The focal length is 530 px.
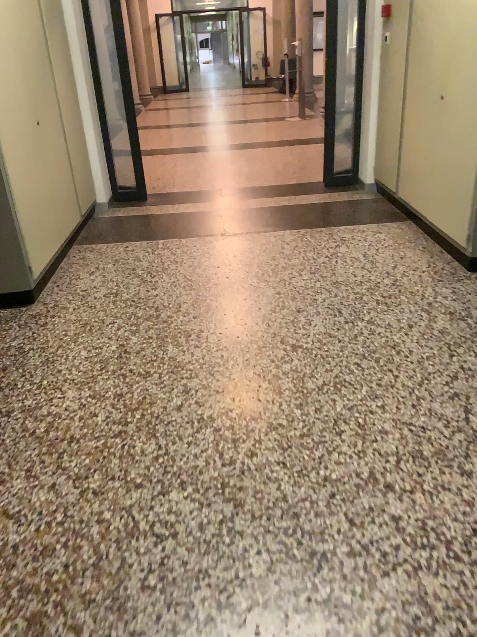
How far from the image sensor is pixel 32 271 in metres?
3.16

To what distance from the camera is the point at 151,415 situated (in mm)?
2197

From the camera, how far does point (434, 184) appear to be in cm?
355

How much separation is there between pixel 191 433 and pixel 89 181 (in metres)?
3.27

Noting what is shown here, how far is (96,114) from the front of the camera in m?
4.87

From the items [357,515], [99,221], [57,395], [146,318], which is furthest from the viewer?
[99,221]

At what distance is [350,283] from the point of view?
322cm

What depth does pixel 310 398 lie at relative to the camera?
2.24 metres

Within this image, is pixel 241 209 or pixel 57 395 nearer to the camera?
pixel 57 395

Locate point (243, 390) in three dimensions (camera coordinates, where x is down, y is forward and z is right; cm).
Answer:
(35, 232, 3)

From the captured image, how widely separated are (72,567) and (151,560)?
0.23 m

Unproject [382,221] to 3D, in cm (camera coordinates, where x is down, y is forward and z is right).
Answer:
(-72, 424, 117)

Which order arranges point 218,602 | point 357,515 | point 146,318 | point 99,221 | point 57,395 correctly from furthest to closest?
point 99,221 → point 146,318 → point 57,395 → point 357,515 → point 218,602

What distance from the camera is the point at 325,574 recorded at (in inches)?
58.9

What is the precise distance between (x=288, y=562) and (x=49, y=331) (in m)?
1.91

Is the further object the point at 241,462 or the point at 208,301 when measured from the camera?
the point at 208,301

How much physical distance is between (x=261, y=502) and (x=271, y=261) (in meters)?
2.13

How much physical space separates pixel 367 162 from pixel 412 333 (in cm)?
275

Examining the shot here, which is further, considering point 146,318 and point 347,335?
point 146,318

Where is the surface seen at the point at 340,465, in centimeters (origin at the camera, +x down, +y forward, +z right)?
(54, 187, 37)

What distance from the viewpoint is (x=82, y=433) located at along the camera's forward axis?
2.12 meters

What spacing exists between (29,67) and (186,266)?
155 cm

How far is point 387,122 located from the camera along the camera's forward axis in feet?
14.3
